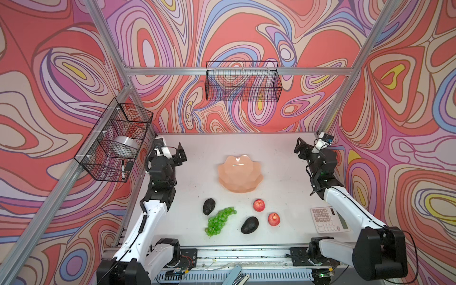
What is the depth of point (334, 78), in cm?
99.2
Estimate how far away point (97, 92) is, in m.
0.744
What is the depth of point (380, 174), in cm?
78.3
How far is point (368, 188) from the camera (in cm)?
85.1
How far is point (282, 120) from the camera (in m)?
1.204
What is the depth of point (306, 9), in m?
0.759
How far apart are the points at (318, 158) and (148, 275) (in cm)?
64.0
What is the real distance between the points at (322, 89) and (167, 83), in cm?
90.5
